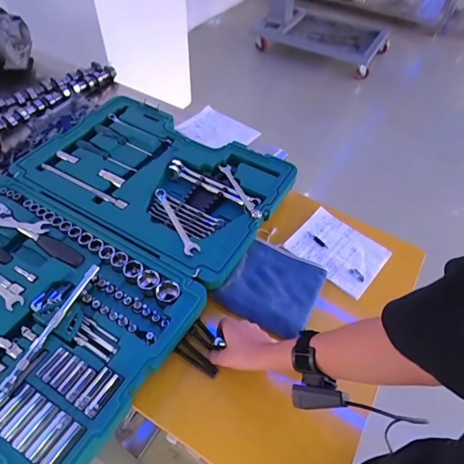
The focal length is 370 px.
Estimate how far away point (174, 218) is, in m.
0.75
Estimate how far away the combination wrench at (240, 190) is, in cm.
82.1
